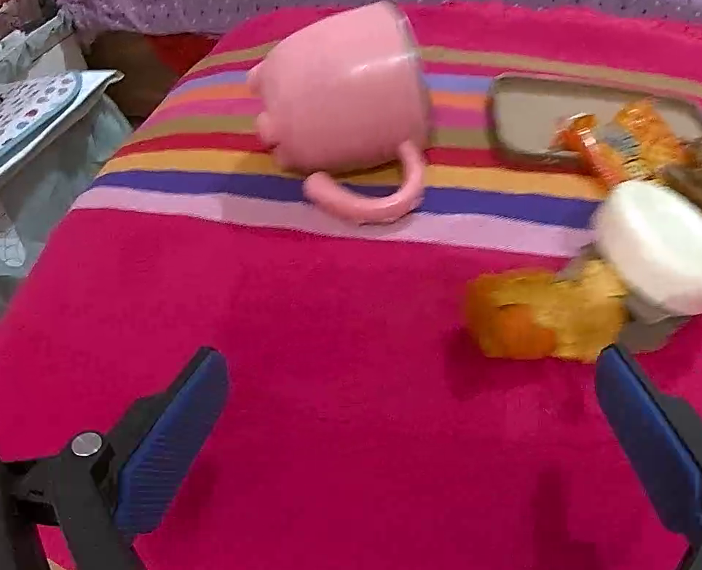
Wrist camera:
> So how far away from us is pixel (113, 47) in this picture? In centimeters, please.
Roughly 102.5 centimeters.
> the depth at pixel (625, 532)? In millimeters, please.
Roughly 103 millimeters.
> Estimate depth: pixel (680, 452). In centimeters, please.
Roughly 6.3 centimeters.
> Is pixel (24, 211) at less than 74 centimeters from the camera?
Yes.
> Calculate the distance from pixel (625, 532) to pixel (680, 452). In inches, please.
Roughly 2.5 inches.
